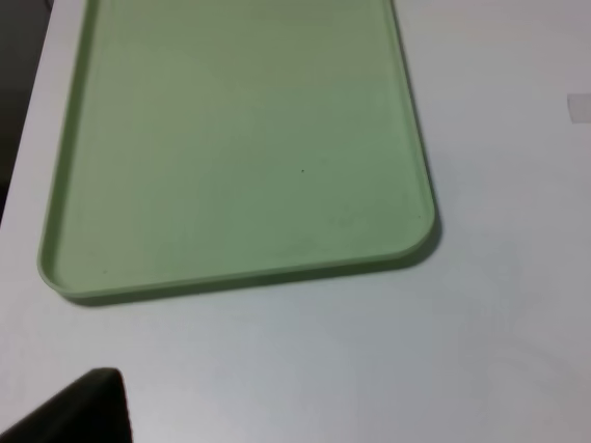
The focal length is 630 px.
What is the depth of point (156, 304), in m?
0.40
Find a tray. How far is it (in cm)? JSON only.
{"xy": [241, 139], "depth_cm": 45.3}
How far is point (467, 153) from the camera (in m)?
0.44
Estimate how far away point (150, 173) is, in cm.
44.4
